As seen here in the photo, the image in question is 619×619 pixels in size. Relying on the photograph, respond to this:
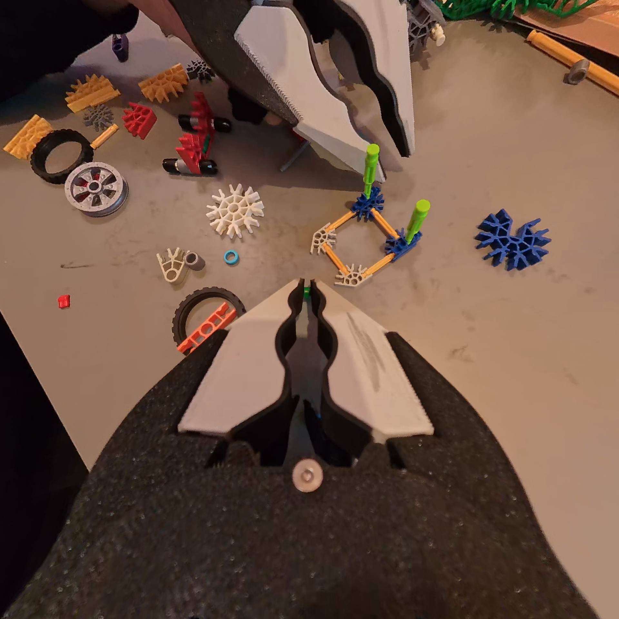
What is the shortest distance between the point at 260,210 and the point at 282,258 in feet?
0.12

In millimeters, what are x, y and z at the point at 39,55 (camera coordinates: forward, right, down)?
(185, -192, -181)

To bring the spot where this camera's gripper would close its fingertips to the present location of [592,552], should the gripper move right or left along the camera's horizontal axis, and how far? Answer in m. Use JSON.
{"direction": "right", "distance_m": 0.129}

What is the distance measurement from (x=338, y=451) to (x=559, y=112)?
0.856ft

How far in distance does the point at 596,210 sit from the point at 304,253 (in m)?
0.18

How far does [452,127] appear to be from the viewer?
7.07 inches

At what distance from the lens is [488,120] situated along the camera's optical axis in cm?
17.8

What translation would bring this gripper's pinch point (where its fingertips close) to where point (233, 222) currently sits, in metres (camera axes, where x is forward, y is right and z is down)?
(0.017, -0.050, -0.042)

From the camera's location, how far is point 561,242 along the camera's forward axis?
15.4 centimetres

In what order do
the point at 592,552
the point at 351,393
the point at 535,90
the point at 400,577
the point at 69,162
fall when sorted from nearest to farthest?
the point at 400,577, the point at 351,393, the point at 592,552, the point at 535,90, the point at 69,162

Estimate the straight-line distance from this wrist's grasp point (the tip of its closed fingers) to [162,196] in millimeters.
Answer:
130

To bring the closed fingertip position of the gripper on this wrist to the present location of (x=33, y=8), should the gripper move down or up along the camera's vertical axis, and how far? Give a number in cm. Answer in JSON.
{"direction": "up", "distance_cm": 17.3}

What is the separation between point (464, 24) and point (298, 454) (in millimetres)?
328

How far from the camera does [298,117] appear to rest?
0.423 ft

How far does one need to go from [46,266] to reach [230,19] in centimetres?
18.9

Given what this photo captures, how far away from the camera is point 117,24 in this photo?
0.594 ft

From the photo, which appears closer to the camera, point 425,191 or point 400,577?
point 400,577

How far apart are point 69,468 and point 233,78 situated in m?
0.30

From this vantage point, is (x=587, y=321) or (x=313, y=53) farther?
(x=587, y=321)

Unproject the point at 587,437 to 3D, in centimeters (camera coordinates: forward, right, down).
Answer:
(13.0, 13.9, 6.4)

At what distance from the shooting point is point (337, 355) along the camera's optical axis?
86mm

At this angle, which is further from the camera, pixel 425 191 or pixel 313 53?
pixel 425 191

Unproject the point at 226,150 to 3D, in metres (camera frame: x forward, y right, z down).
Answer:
(0.191, -0.061, -0.117)

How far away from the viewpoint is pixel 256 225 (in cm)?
17.4

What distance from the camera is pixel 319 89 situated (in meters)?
0.12

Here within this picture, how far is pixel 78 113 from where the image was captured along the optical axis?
21.2 centimetres

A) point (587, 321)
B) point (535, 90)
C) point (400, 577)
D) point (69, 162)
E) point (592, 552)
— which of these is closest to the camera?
point (400, 577)
